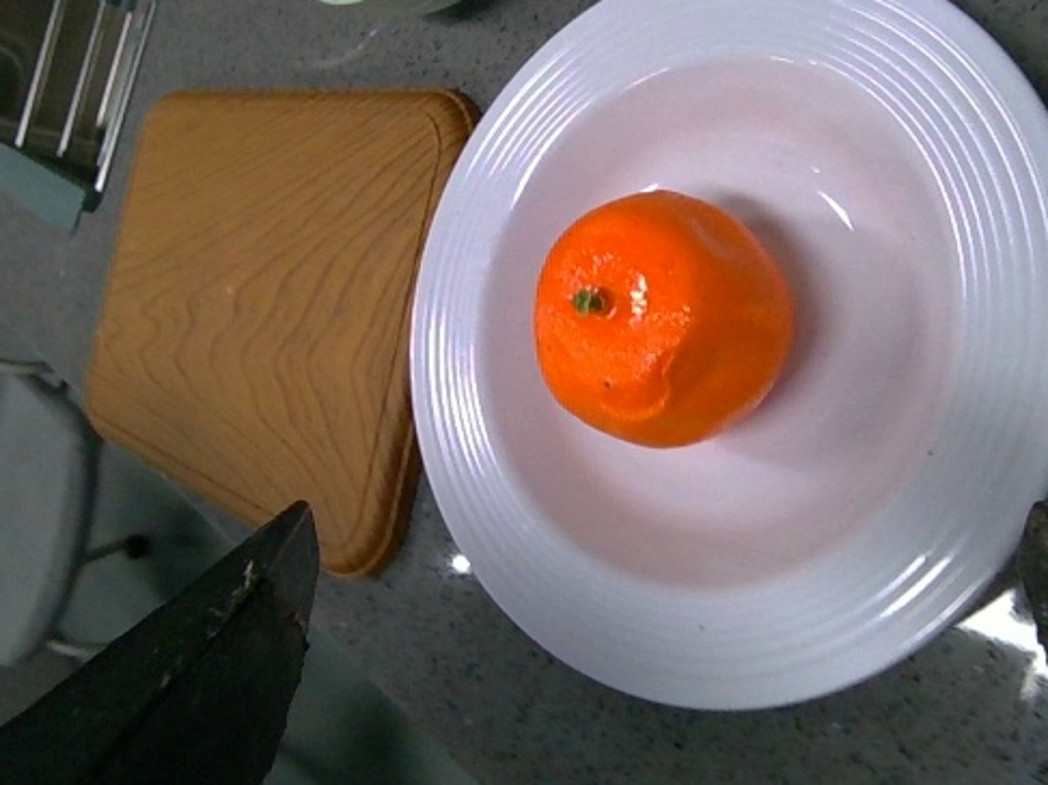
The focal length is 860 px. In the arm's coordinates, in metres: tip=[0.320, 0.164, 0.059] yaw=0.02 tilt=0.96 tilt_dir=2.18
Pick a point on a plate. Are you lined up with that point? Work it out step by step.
Plate: at (969, 152)
Where the gripper would land, going straight down: (953, 531)
Gap right in the picture ~ 0.011 m
Gap up in the picture ~ 0.091 m
Picture right, in the arm's axes = (cos(yaw), sin(yaw)) = (cos(0.02), sin(0.02)) = (1.000, 0.020)
Picture up, in the arm's axes = (-sin(yaw), cos(yaw)) = (-0.020, 1.000)
Move = gap right * picture right + gap up * picture up = 0.011 * (1.000, 0.020) + 0.091 * (-0.020, 1.000) = (0.009, 0.091) m
New position = tip + move = (0.320, 0.164) + (0.009, 0.091) = (0.329, 0.255) m
Distance to move = sqrt(0.009**2 + 0.091**2) = 0.091 m
Lined up (within 0.02 m)? 0.091 >= 0.02, so no
